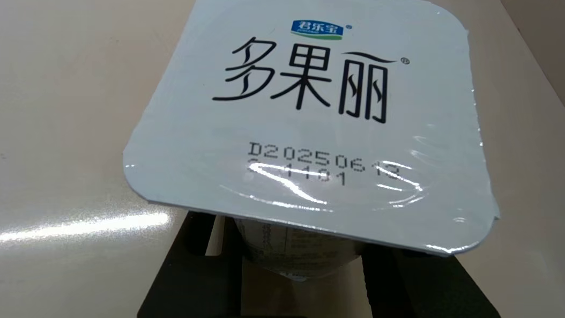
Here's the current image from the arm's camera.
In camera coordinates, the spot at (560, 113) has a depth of 18.8 cm.
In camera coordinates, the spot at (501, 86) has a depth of 18.6 cm.
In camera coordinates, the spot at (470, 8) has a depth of 21.0 cm.
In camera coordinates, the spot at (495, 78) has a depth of 18.7 cm.
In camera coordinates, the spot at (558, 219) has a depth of 15.6 cm.
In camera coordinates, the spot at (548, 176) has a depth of 16.6 cm.
